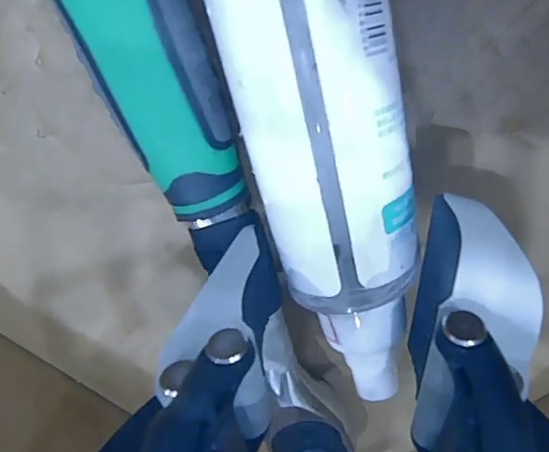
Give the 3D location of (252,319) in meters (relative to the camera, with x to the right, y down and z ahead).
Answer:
(-0.005, 0.021, 0.100)

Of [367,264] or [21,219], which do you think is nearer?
[367,264]

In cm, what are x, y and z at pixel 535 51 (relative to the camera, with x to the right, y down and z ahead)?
(7.5, -5.0, 11.8)

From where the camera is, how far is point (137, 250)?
0.548 ft

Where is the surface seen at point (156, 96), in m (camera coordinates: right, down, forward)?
(-0.029, -0.031, 0.116)

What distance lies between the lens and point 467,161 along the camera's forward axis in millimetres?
137

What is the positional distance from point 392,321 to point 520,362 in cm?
3.8

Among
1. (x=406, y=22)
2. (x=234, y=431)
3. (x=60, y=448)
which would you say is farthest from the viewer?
(x=60, y=448)

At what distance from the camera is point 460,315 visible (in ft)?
0.262

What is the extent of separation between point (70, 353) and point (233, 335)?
130mm

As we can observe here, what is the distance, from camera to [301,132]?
101mm

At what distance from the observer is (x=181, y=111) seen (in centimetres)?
11.9

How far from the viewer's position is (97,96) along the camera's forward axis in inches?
5.65

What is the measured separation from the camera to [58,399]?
7.49 inches

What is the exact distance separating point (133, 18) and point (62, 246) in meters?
0.092

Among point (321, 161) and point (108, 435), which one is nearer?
point (321, 161)

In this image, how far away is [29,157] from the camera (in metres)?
0.156

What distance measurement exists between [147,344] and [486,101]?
0.497ft

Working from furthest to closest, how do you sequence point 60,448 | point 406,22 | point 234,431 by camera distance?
point 60,448
point 406,22
point 234,431

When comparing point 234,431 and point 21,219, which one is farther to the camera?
point 21,219

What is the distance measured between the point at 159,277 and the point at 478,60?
0.426ft

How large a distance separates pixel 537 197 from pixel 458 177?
2.9cm

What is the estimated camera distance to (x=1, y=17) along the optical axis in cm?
13.7
